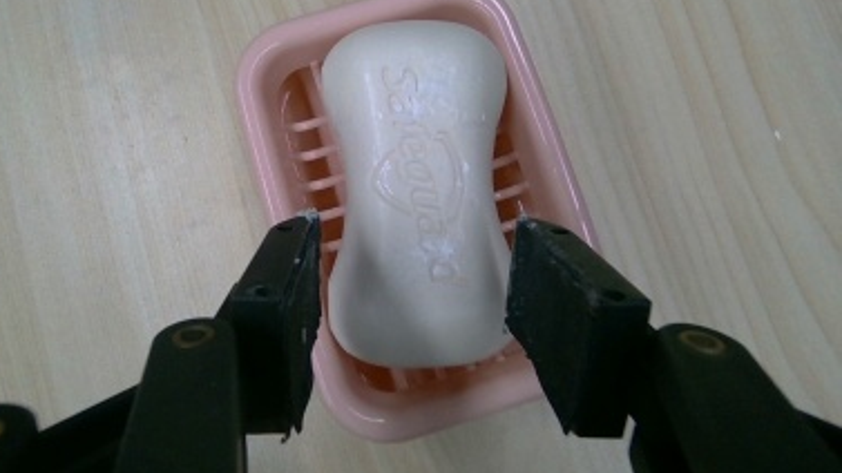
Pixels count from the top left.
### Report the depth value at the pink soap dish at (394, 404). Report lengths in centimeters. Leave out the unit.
12.9

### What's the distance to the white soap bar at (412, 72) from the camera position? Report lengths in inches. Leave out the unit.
4.8

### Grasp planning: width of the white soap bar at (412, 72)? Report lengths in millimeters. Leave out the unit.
36

